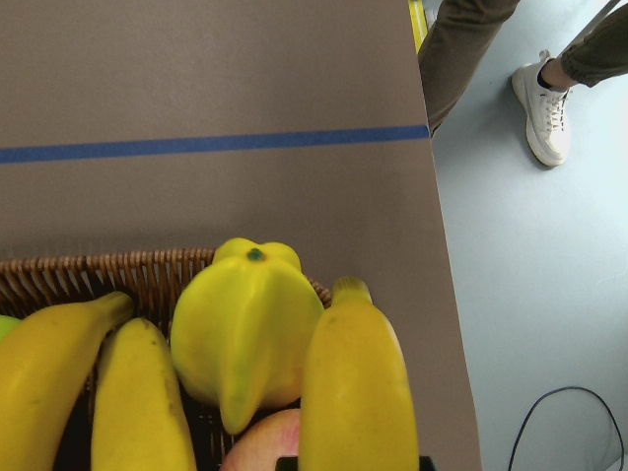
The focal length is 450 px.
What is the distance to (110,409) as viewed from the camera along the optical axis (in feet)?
0.638

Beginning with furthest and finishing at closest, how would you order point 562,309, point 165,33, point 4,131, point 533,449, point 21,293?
point 562,309
point 533,449
point 165,33
point 4,131
point 21,293

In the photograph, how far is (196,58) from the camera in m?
0.308

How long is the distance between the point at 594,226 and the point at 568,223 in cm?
7.9

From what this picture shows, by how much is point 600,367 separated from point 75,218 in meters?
1.311

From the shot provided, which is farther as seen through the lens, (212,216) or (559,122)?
(559,122)

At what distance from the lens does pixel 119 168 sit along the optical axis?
0.948 ft

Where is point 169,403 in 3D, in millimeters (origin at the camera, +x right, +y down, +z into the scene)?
(-63, 73, 198)

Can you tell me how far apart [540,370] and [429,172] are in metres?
1.055

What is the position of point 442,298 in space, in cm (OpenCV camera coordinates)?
(8.3, 4.0, 29.3)

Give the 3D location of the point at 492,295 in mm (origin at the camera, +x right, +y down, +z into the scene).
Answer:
(462, 154, 1176)

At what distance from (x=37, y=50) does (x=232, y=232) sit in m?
0.177

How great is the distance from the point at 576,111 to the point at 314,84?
127.2 cm

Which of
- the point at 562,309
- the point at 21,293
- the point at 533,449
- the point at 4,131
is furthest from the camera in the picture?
the point at 562,309

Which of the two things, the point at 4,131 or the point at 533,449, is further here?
the point at 533,449

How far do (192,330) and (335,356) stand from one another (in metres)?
0.084

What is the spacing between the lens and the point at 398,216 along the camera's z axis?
0.988 ft

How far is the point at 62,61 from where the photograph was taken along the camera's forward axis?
11.74 inches

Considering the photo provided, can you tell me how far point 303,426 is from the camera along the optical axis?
0.446 feet

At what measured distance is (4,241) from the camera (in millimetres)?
273

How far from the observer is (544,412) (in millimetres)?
1137

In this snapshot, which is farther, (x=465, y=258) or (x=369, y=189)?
(x=465, y=258)

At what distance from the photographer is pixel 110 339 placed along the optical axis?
227mm
